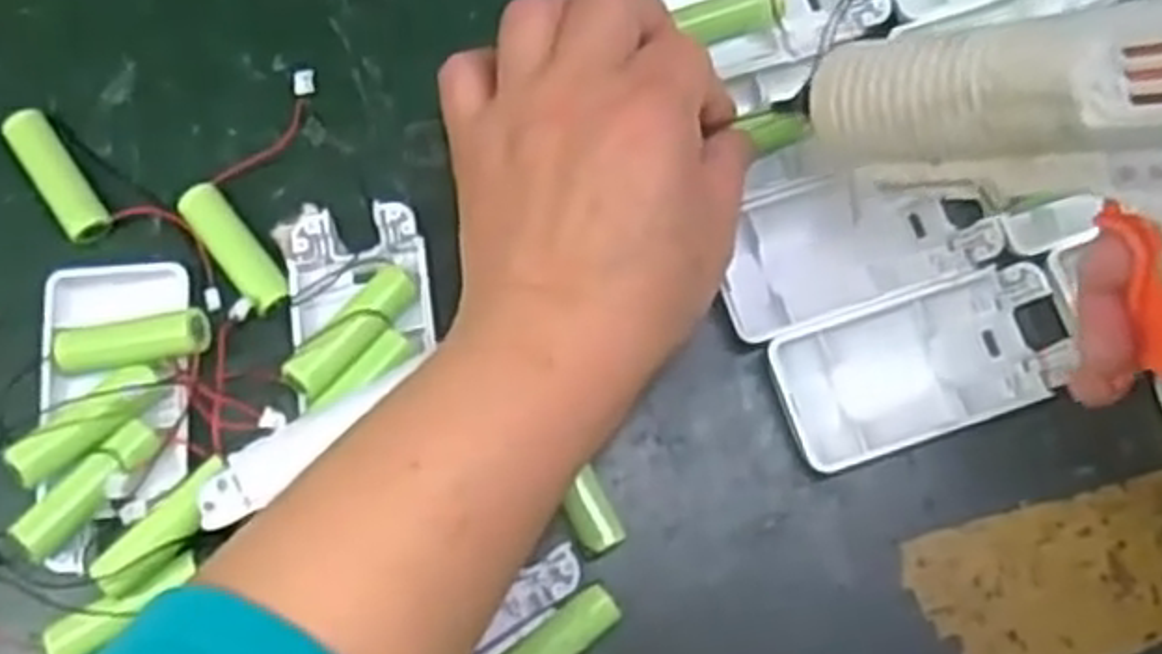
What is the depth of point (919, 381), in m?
0.389
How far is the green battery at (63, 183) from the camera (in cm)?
41.3
